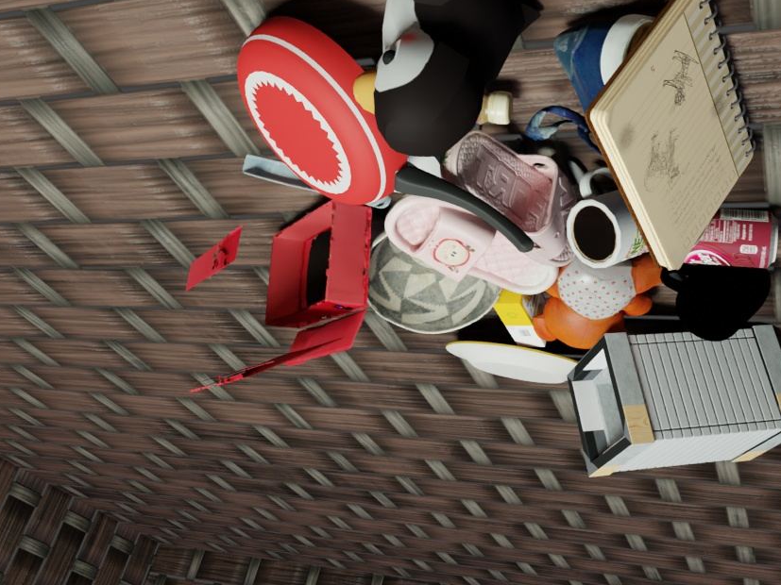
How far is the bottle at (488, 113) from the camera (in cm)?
88.1
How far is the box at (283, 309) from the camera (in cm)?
107.3
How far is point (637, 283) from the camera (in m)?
1.067
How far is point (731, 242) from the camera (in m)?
0.935
